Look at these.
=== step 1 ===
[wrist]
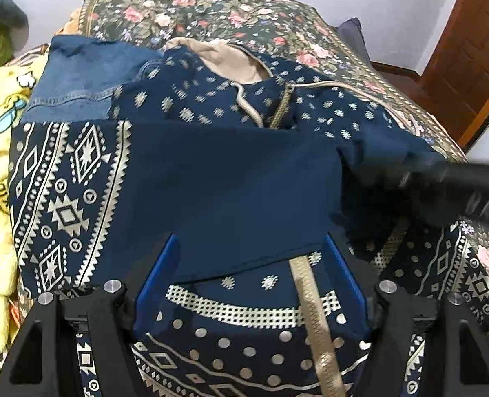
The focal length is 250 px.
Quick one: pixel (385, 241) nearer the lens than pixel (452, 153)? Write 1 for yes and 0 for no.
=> 1
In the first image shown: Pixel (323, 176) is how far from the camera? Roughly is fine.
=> approx. 23 cm
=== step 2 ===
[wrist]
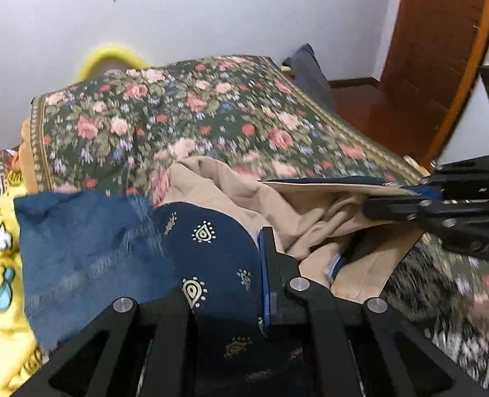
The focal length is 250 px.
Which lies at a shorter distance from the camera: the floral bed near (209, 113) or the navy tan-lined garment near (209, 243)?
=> the navy tan-lined garment
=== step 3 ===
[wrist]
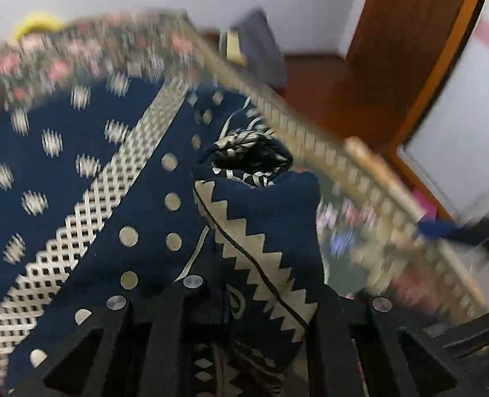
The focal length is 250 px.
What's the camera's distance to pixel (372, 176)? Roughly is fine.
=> approx. 28 cm
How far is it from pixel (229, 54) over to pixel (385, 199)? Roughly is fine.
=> approx. 118 cm
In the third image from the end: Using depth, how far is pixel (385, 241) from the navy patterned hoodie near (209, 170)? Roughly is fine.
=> approx. 17 cm
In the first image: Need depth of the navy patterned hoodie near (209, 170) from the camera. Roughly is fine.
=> approx. 20 cm
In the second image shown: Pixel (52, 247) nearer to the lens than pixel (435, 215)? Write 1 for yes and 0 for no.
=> 0
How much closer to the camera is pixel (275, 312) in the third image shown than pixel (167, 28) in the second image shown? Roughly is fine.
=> 93 cm
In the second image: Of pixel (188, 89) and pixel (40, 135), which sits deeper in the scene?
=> pixel (188, 89)
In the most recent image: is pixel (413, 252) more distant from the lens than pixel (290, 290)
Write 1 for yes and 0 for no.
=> 1
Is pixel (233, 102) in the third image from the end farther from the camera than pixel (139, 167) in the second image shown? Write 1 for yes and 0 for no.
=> 0
